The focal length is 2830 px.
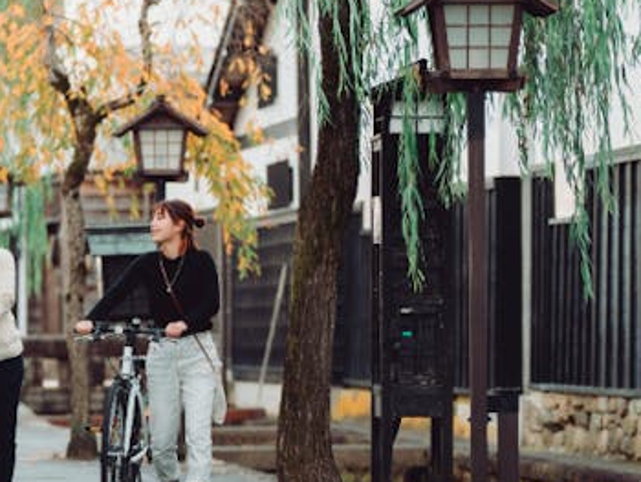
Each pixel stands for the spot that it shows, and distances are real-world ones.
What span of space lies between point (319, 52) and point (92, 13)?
1261 cm

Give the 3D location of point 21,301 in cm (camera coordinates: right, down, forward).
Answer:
(-545, 110, 5171)

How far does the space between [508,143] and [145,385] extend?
36.4 ft

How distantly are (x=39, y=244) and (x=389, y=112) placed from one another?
19.5 meters

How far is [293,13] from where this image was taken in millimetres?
14188

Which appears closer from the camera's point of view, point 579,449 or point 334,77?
point 334,77

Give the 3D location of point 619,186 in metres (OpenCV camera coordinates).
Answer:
(2.43, -0.45, 22.92)

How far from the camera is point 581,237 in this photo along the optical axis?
14592 millimetres

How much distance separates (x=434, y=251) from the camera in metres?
14.9

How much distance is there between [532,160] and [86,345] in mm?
4513

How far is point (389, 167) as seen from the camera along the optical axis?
581 inches

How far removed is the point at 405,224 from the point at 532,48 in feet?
3.67

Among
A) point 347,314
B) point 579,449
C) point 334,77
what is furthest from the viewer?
point 347,314

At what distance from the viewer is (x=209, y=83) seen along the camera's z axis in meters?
38.0

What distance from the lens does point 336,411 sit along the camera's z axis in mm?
32731

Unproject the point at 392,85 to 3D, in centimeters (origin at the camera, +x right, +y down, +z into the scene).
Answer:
(37, -80, 1451)

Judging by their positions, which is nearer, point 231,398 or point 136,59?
point 136,59

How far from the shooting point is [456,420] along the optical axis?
2682 centimetres

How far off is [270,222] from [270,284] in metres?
0.84

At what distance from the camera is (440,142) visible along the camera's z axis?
14.7 m

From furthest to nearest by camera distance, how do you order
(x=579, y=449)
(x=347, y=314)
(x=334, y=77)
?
(x=347, y=314)
(x=579, y=449)
(x=334, y=77)

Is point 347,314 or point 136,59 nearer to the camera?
point 136,59

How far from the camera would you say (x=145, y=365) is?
15896 millimetres
